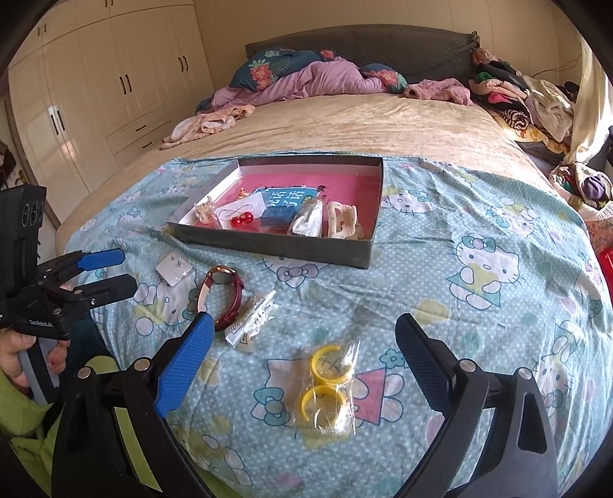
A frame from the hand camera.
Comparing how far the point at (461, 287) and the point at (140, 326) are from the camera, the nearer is the point at (461, 287).
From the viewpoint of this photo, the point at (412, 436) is 12.4 cm away.
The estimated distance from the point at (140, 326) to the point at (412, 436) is 32.2 cm.
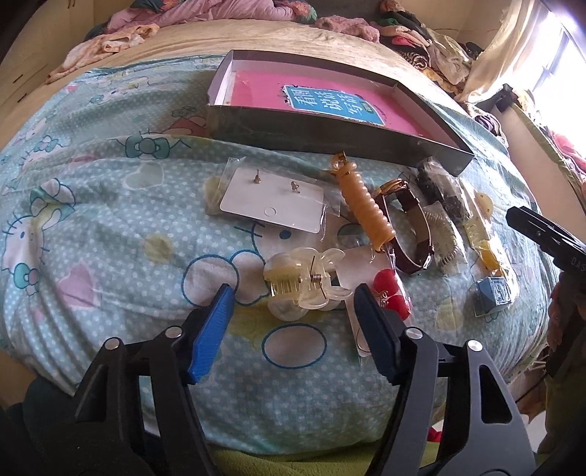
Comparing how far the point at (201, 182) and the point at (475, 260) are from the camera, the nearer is the point at (201, 182).
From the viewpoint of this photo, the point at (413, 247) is 16.1 cm away.
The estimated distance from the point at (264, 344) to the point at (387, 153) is 19.1 cm.
